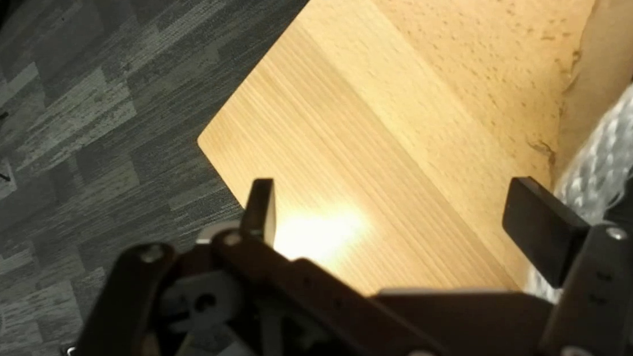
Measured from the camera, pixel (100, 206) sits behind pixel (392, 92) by 1.68 m.
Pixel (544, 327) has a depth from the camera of 0.08 m.
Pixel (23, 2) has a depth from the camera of 2.10 m.
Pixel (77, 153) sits 1.99 m from the camera.
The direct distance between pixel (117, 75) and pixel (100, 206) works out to 0.60 m.
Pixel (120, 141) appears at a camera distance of 1.83 m.
